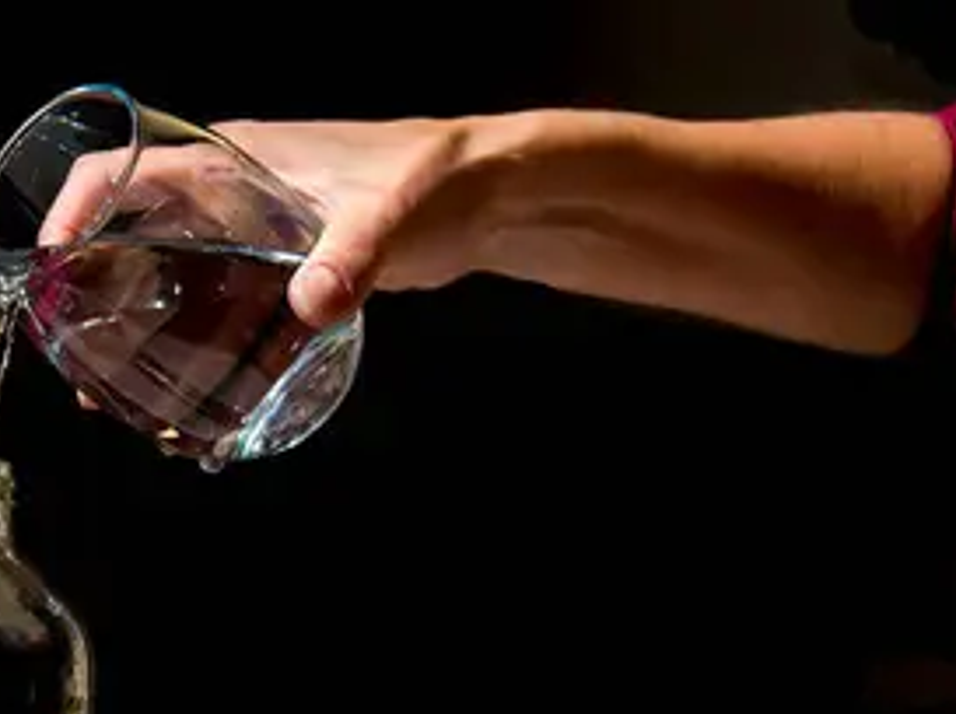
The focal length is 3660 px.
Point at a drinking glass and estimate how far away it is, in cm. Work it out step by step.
Pixel: (162, 278)
Edge pixels: (19, 127), (313, 428)
Apparent size = √((313 - 19)² + (428 - 127)²) = 421 px
True size ≈ 13.1 cm
Depth = focal length × true size / apparent size = 3660 × 13.1 / 421 = 113.9 cm
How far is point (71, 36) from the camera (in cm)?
136.7
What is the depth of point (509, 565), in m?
1.383
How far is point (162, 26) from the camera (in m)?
1.368
